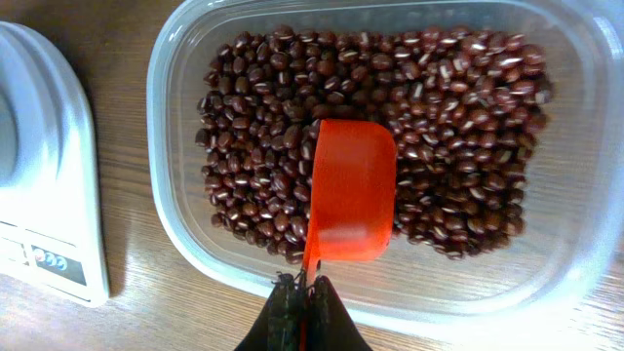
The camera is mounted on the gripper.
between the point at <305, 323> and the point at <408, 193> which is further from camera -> the point at <408, 193>
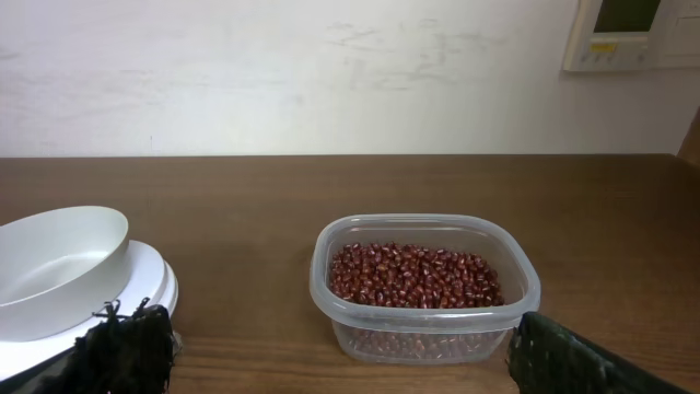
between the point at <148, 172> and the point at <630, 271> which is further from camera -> the point at <148, 172>
